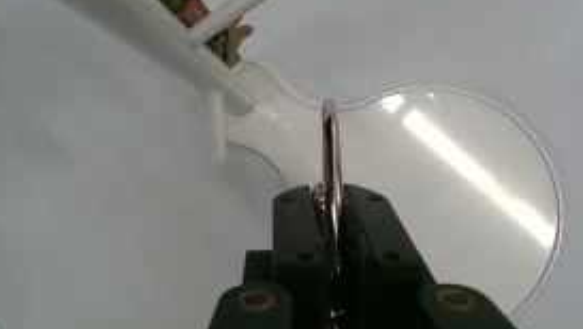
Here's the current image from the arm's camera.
distance from camera to the point at [188, 5] in centimeters? Digits only. Answer: 19.2
Which is nearer to us in this shot, the point at [302, 210] or the point at [216, 265]? Answer: point at [302, 210]
Is it the point at [314, 167] or the point at [20, 7] that's farther from the camera? Answer: point at [20, 7]
Between the point at [312, 69] and the point at [319, 270], which is nearer the lens? Answer: point at [319, 270]
Could you work out the distance between the point at [314, 167] and the point at [188, 5] in centimeters? Digits only. Answer: 14.8
Straight-line distance, the point at [319, 270] to the point at [312, 69] in centimeters? Digits only. Answer: 26.0
how far the point at [20, 7] from the point at [216, 265]
In centimeters, please. Digits only. Answer: 24.9
